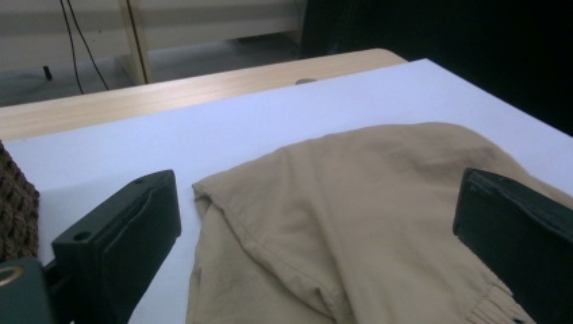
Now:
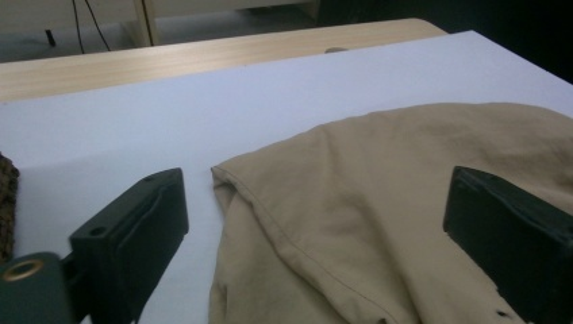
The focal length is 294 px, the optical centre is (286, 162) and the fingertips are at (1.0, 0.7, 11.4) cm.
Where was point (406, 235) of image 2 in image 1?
[342, 229]
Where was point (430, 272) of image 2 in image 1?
[358, 255]
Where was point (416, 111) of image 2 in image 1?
[363, 132]
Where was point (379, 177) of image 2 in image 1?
[327, 186]
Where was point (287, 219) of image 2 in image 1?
[251, 221]
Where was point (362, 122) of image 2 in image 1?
[318, 143]
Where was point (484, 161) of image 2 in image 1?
[415, 170]
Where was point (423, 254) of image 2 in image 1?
[354, 242]
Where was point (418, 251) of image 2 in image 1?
[350, 241]
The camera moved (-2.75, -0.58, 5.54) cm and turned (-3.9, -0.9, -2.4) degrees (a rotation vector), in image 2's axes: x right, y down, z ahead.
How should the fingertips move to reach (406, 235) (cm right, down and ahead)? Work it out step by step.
Same point in image 1: (342, 229)
Lens distortion: small
With the camera's turn undone = (342, 229) rotated by (3.9, 0.9, 2.4) degrees = (344, 211)
Shift in x = 344 - 406 = -62 px
Pixels from centre = 344 - 286 = 58 px
Depth = (focal length * move right - pixels from centre * move ahead) / shift = (294 * (-2.75) - 58 * 5.54) / (-62) = (-808.5 - 321.32) / (-62) = -1129.82 / (-62) = 18.2 cm
Right of the camera = (x - centre x) * depth / focal length = (406 - 286) * 18.2 / 294 = 7.4 cm
Down from the camera = (y - centre y) * depth / focal length = (235 - 162) * 18.2 / 294 = 4.5 cm
From the fingertips = (right, down, depth) - fingertips = (7.4, 4.5, 18.2) - (1.0, 0.7, 11.4) = (6.4, 3.8, 6.8) cm
Is that point where the fingertips would close? no
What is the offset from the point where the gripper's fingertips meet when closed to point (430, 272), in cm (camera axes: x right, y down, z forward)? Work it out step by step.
Same point in image 1: (358, 255)
Lens distortion: small
With the camera's turn undone = (358, 255) rotated by (3.9, 0.9, 2.4) degrees = (358, 237)
Shift in x = 358 - 430 = -72 px
Pixels from centre = 358 - 286 = 72 px
Depth = (focal length * move right - pixels from centre * move ahead) / shift = (294 * (-2.75) - 72 * 5.54) / (-72) = (-808.5 - 398.88) / (-72) = -1207.38 / (-72) = 16.8 cm
Right of the camera = (x - centre x) * depth / focal length = (430 - 286) * 16.8 / 294 = 8.2 cm
Down from the camera = (y - centre y) * depth / focal length = (272 - 162) * 16.8 / 294 = 6.3 cm
From the fingertips = (right, down, depth) - fingertips = (8.2, 6.3, 16.8) - (1.0, 0.7, 11.4) = (7.2, 5.6, 5.4) cm
Is that point where the fingertips would close? no
